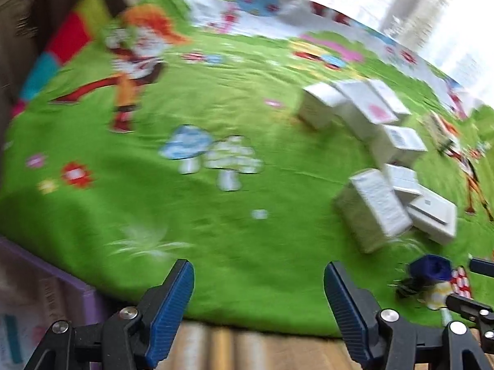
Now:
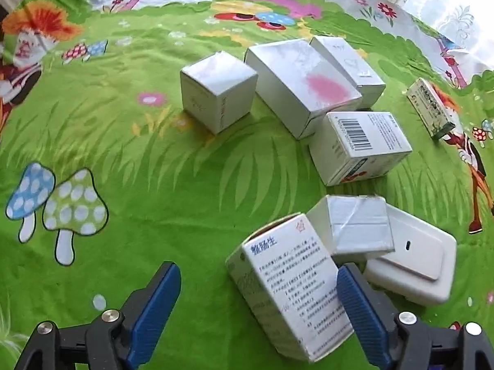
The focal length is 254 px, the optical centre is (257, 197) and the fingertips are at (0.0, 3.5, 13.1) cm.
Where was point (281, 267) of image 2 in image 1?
[372, 191]
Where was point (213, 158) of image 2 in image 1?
[319, 143]
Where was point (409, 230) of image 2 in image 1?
[428, 195]
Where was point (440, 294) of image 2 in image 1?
[449, 232]
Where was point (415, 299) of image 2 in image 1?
[434, 237]
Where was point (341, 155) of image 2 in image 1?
[391, 147]
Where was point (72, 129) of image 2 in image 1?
[218, 110]
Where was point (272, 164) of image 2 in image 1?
[349, 152]
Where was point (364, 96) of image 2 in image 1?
[399, 119]
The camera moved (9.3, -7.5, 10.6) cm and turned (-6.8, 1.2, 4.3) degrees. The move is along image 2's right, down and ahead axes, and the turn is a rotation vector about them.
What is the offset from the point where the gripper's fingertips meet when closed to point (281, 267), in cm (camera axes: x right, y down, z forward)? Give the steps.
In image 1: (372, 191)
Lens distortion: small
Without the rotation = (372, 191) rotated by (6.8, -1.2, -4.3) degrees = (365, 152)
Shift in y = 152 - 267 = -115 px
Pixels from centre = 152 - 197 = -45 px
Depth = (focal length · move down - pixels from centre · move ahead) / shift = (254 · (-7.5) - (-45) · 10.6) / (-115) = (-1905 - (-477)) / (-115) = -1428 / (-115) = 12.4 cm
Right of the camera = (x - centre x) · depth / focal length = (281 - 257) · 12.4 / 254 = 1.2 cm
Down from the camera = (y - centre y) · depth / focal length = (267 - 197) · 12.4 / 254 = 3.4 cm
Offset = (right, down, depth) - fingertips = (1.2, 3.4, 12.4) - (0.0, 3.5, 13.1) = (1.2, -0.1, -0.7) cm
Between the fingers? yes
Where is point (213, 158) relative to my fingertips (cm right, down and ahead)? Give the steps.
In image 1: (319, 143)
Lens distortion: small
Without the rotation = (319, 143) rotated by (6.8, -1.2, -4.3) degrees = (310, 106)
Shift in x = 310 - 213 = 97 px
Pixels from centre = 310 - 257 = 53 px
Depth = (focal length · move right - pixels from centre · move ahead) / shift = (254 · 9.3 - 53 · 10.6) / 97 = (2362.2 - 561.8) / 97 = 1800.4 / 97 = 18.6 cm
Right of the camera = (x - centre x) · depth / focal length = (213 - 257) · 18.6 / 254 = -3.2 cm
Down from the camera = (y - centre y) · depth / focal length = (158 - 197) · 18.6 / 254 = -2.9 cm
Offset = (right, down, depth) - fingertips = (-3.2, -2.9, 18.6) - (0.0, 3.5, 13.1) = (-3.2, -6.4, 5.5) cm
Between the fingers? no
